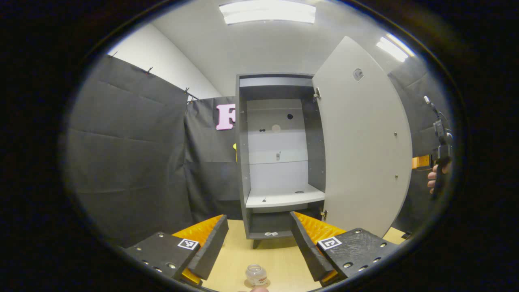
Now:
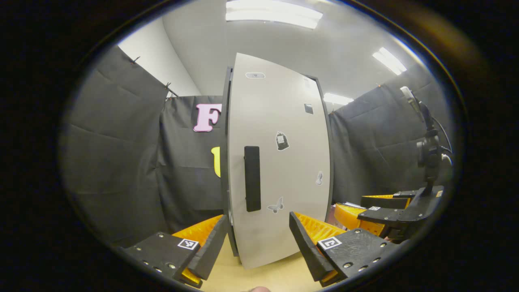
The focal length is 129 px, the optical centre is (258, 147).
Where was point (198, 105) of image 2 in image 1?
[217, 106]
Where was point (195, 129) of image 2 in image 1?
[217, 127]
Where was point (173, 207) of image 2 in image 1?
[199, 198]
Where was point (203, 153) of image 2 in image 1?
[226, 149]
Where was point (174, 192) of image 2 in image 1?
[201, 184]
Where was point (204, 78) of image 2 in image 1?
[221, 79]
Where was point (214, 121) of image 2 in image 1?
[233, 119]
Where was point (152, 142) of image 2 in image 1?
[178, 142]
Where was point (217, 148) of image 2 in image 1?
[236, 144]
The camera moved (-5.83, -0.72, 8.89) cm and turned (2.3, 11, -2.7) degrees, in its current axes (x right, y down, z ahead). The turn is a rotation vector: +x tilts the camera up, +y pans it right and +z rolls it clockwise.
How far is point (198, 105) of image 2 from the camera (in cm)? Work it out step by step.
In image 1: (217, 106)
Lens distortion: too large to triangulate
Estimated depth ~ 108.9 cm
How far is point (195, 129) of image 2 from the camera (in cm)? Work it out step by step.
In image 1: (217, 127)
Lens distortion: too large to triangulate
Estimated depth ~ 102.3 cm
